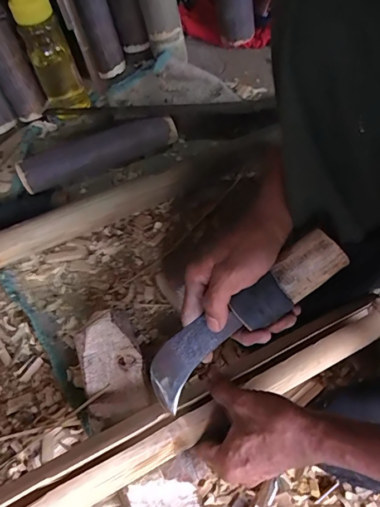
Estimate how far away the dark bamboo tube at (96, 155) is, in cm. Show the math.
Opposite edges: (19, 177), (176, 129)
Real size across the line of sight: about 27.6 cm
Size in pixels = sqrt((176 - 19)^2 + (177 - 129)^2) = 164 px
Focal length: about 400 px
Depth = focal length * real size / size in pixels = 400 * 27.6 / 164 = 67.3 cm
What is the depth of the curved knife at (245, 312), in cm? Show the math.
Opposite edges: (155, 392), (331, 238)
Real size across the line of sight: about 23.0 cm
Size in pixels = sqrt((331 - 155)^2 + (392 - 238)^2) = 234 px
Depth = focal length * real size / size in pixels = 400 * 23.0 / 234 = 39.3 cm
